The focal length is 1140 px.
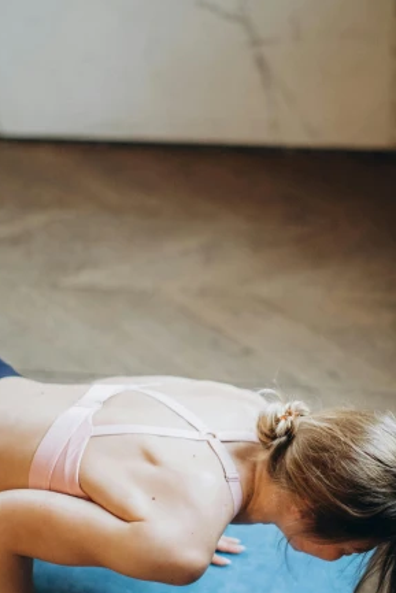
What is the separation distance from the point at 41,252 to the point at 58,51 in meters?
0.67

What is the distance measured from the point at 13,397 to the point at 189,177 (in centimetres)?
141

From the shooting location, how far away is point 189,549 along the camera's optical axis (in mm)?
1411

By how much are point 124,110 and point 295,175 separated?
1.68 ft

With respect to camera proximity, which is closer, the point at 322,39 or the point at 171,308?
the point at 171,308

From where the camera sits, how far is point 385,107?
2970 mm

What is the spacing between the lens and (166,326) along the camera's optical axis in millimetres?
2357

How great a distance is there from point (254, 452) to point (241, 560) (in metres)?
0.31

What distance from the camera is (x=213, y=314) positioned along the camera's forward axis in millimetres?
2392

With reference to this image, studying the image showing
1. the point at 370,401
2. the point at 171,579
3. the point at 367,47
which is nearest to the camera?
the point at 171,579

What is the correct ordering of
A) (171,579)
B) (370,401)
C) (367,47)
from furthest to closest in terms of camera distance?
(367,47)
(370,401)
(171,579)

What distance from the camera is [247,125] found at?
306 cm

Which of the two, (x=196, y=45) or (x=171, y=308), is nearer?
(x=171, y=308)

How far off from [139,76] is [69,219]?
0.50m

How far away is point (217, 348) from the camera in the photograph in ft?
7.46

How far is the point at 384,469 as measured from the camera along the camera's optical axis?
138cm

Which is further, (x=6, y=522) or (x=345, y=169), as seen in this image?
(x=345, y=169)

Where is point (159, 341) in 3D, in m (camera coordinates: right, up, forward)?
(-0.08, -0.09, 2.31)

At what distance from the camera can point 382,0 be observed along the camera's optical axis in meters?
2.84

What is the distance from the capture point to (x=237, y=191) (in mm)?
2879

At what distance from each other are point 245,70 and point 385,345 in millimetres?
1019

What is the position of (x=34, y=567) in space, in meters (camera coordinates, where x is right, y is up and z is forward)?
(-0.26, -0.43, 1.78)

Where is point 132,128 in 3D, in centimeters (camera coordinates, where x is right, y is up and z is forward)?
(-18, 46, 312)
